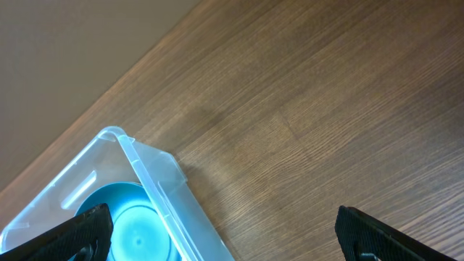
1. The gripper needs to line up with the blue bowl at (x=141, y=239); what side-to-side move does that take (cm)? Round it. Answer in a sentence.
Lining my fingers up with the blue bowl takes a sideways move of 15 cm left.
2. Up or down from the gripper's aim in the wrist cam: how far to the blue bowl (cm)? Round it. Answer in a sentence.
In the wrist camera image, the vertical offset of the blue bowl from the gripper's pointing line is 25 cm down.
3. What's the along-axis gap between the gripper tips and the blue bowl (cm)? Round it. Answer in a sentence.
Along the gripper's pointing direction, the blue bowl lies ahead of the fingertips by 20 cm.
